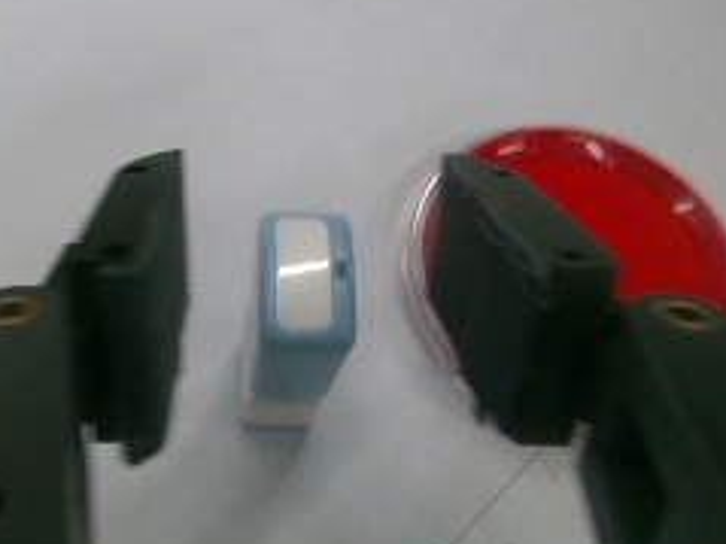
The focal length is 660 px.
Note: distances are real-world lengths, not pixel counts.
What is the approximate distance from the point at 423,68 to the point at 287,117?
4.5 centimetres

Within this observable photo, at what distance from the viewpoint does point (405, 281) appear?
165 millimetres

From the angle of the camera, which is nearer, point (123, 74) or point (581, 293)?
point (581, 293)

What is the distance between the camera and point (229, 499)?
13.4cm

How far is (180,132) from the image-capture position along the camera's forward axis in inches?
6.71

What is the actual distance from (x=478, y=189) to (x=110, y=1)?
0.467 feet

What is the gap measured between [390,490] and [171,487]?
0.05m

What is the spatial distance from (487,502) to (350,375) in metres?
0.04

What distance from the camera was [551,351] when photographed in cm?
8.3

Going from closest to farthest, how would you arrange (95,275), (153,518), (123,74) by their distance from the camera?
(95,275)
(153,518)
(123,74)

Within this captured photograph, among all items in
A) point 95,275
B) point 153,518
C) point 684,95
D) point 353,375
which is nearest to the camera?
point 95,275

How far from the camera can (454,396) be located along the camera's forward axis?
155 mm

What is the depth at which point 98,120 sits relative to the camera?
167mm

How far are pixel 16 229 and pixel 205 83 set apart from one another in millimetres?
65

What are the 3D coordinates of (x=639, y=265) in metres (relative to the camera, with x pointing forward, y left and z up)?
(0.165, -0.064, 0.001)

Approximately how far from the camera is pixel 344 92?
0.19 m

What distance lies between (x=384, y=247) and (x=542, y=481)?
0.211 feet

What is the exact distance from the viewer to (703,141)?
20.5 centimetres

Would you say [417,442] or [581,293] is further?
[417,442]

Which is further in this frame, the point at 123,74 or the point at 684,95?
the point at 684,95

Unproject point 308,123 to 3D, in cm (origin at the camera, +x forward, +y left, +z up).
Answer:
(18.0, 1.6, 4.1)

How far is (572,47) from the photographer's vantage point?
212 mm

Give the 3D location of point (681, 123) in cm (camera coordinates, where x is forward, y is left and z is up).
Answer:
(20.6, -9.1, 4.3)
